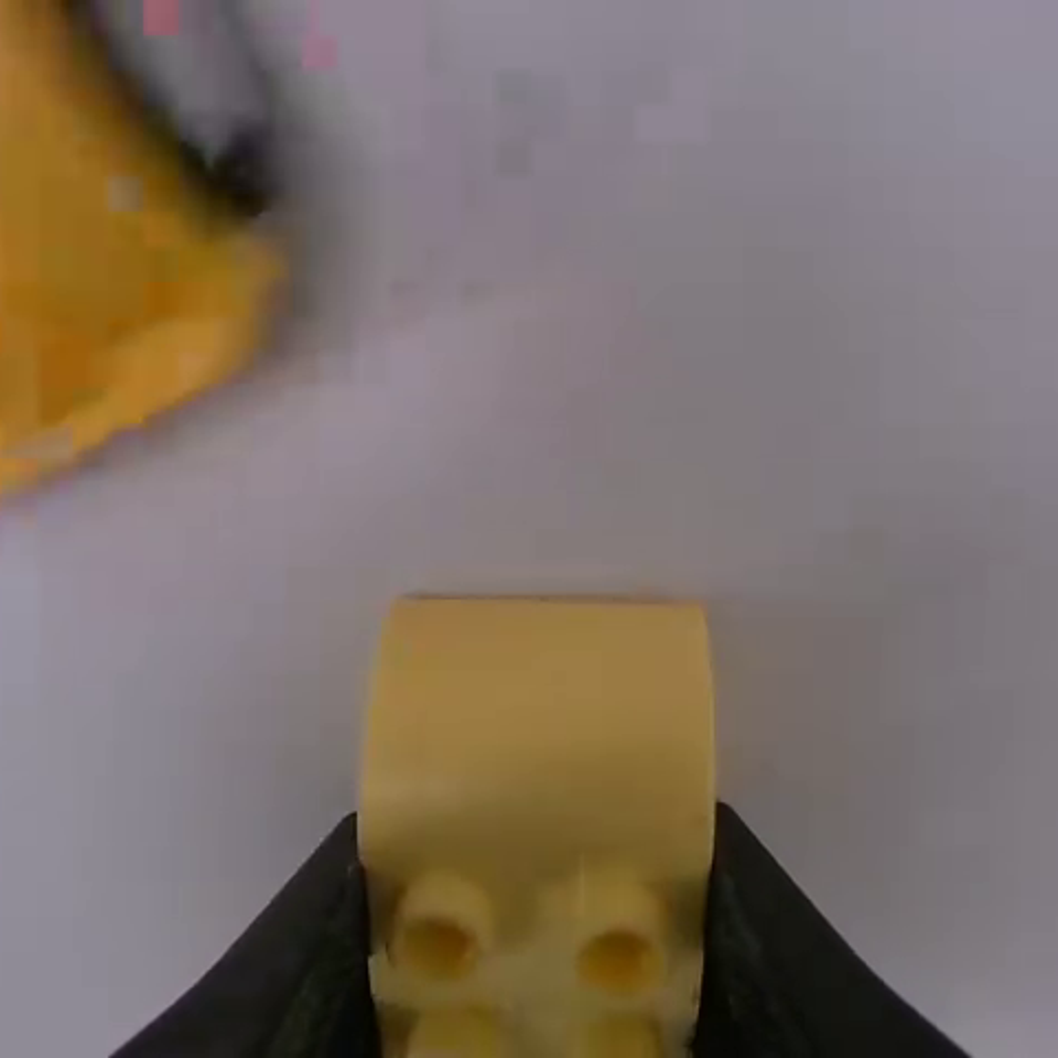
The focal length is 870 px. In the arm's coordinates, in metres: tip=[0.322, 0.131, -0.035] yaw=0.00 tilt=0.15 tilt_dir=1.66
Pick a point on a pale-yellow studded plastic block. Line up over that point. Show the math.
Pale-yellow studded plastic block: pixel (536, 706)
Going straight down, the gripper lands at: (540, 855)
Offset right in the picture ≈ 0.000 m
Offset up in the picture ≈ 0.023 m
Picture right, in the arm's axes = (cos(yaw), sin(yaw)) = (cos(0.00), sin(0.00)) = (1.000, 0.000)
Picture up, in the arm's axes = (-sin(yaw), cos(yaw)) = (0.000, 1.000)
Move = offset right * picture right + offset up * picture up = 0.000 * (1.000, 0.000) + 0.023 * (0.000, 1.000) = (0.000, 0.023) m
Goal = tip + move = (0.322, 0.131) + (0.000, 0.023) = (0.322, 0.154) m
Length of the move = sqrt(0.000^2 + 0.023^2) = 0.023 m
Already lined up (within 0.02 m)? 0.023 >= 0.02, so no
